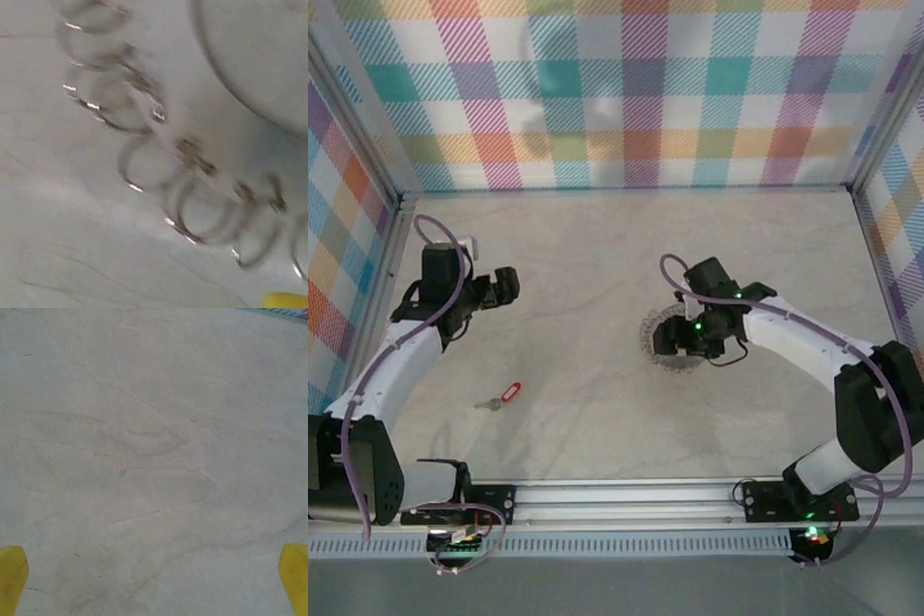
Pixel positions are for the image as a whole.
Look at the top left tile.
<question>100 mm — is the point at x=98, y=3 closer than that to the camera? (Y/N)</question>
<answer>N</answer>
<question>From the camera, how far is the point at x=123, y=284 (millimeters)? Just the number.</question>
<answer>188</answer>
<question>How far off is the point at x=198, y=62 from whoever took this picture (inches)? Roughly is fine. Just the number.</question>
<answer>6</answer>
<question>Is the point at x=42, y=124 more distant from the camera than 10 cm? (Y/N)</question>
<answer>Y</answer>
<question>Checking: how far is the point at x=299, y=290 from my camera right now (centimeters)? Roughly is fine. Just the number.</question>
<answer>17</answer>
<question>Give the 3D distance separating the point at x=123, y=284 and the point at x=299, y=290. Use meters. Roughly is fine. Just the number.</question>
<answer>0.06</answer>
